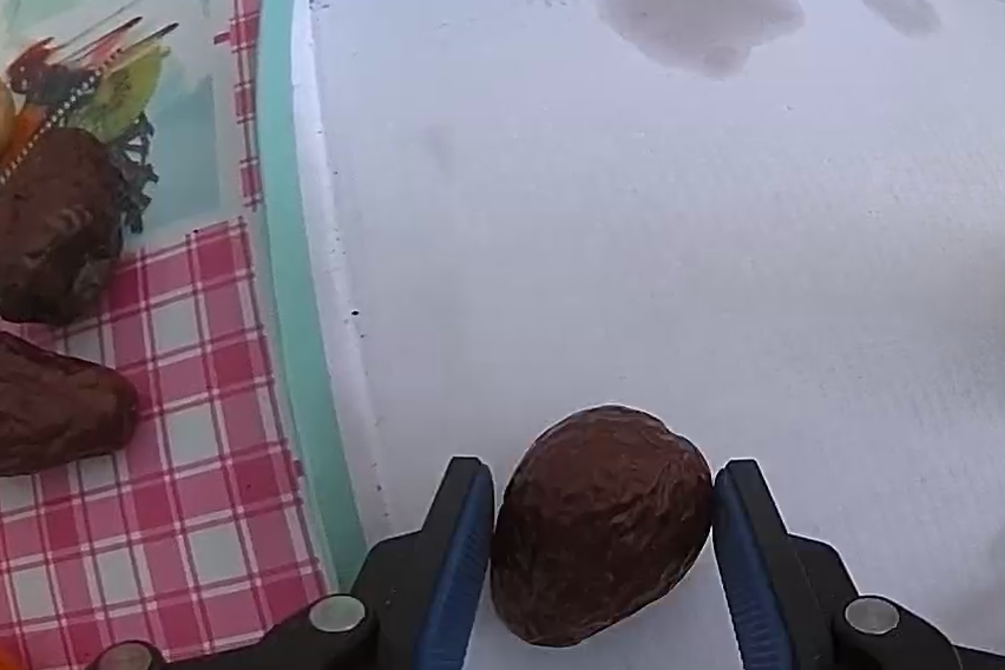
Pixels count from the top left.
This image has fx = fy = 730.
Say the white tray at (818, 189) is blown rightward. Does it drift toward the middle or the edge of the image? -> the edge
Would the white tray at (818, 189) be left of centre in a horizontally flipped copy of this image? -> yes
